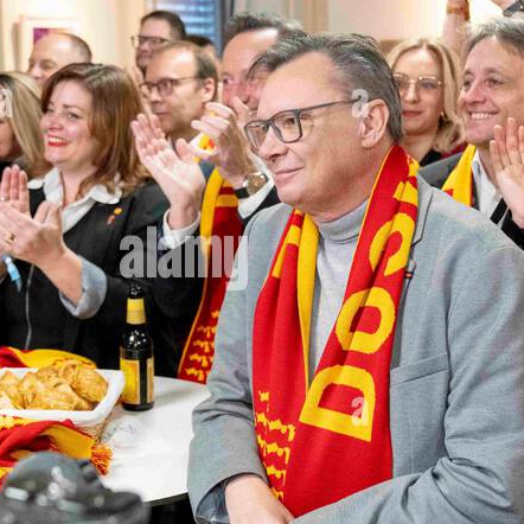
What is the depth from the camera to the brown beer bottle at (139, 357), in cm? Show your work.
Edges: (137, 290), (136, 411)
Physical size across the line of sight ~ 28.4 cm
Size in pixels = sqrt((137 - 136)**2 + (411 - 290)**2) = 121 px
Focal length ~ 1020 px
Depth = focal length * physical size / size in pixels = 1020 * 28.4 / 121 = 239.4 cm
